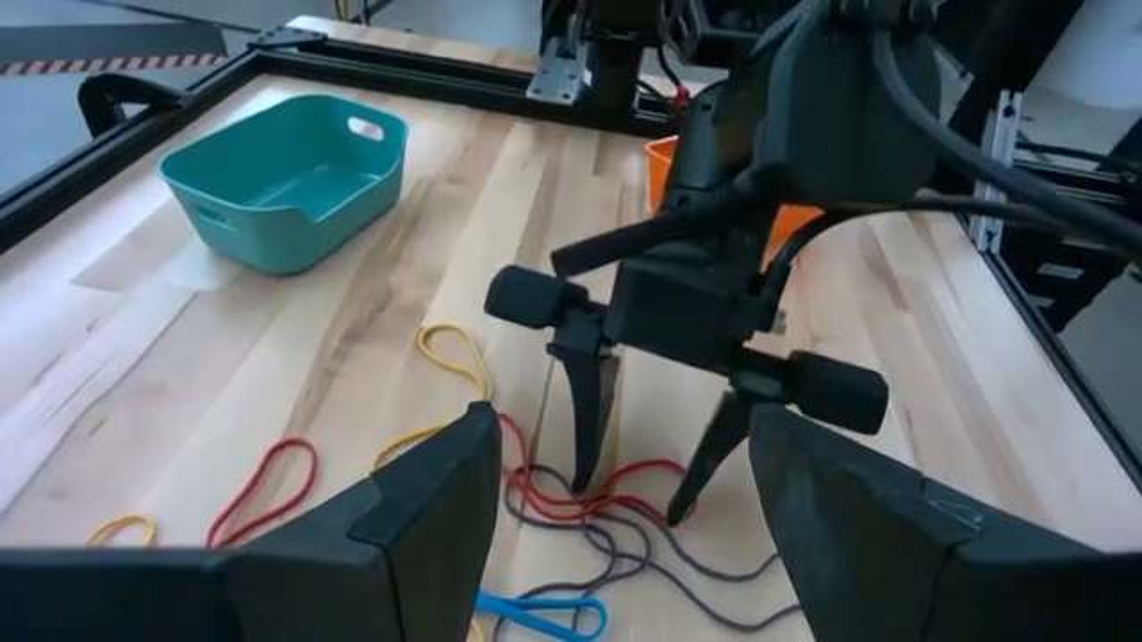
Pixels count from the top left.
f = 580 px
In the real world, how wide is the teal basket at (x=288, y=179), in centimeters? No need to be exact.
16 centimetres
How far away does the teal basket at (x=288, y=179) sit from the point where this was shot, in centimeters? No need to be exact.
46 centimetres
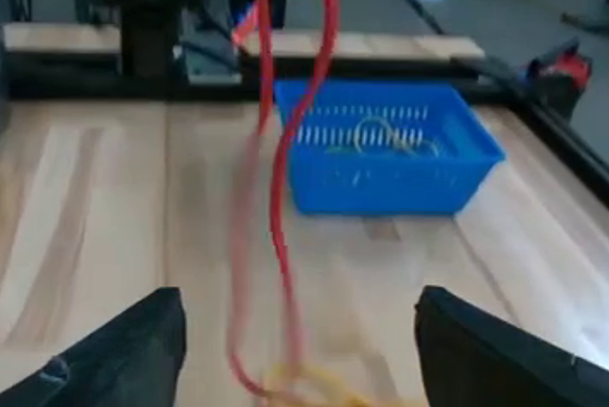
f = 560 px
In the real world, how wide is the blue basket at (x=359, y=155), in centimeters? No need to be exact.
15 centimetres
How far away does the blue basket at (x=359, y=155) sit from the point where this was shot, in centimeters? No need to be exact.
37 centimetres
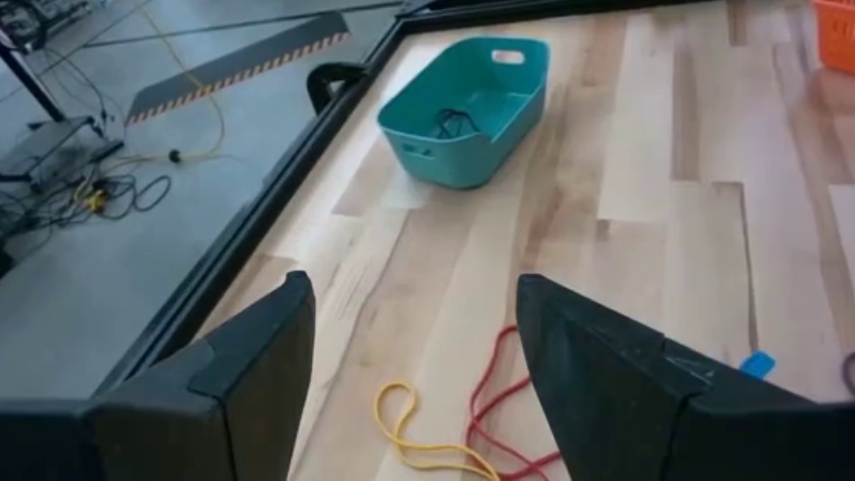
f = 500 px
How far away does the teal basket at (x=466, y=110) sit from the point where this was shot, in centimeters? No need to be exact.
49 centimetres
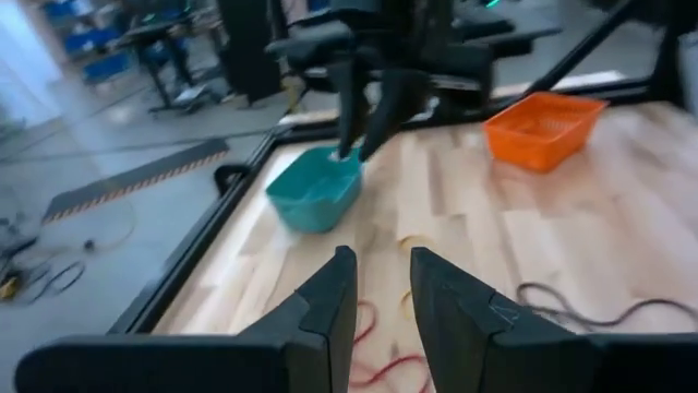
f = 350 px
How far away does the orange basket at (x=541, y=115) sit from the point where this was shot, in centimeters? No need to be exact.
60 centimetres
